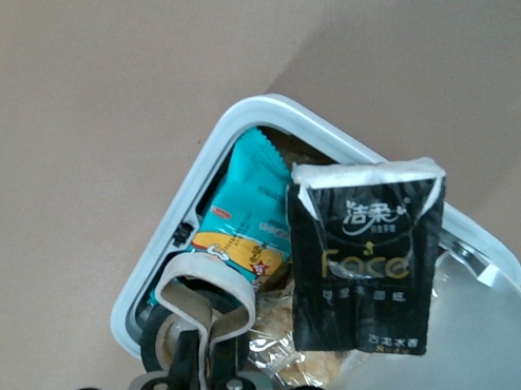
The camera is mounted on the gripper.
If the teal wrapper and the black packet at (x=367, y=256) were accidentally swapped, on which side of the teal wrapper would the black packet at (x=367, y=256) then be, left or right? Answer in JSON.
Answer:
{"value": "left"}
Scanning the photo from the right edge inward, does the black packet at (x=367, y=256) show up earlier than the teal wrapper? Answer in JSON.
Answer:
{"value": "yes"}
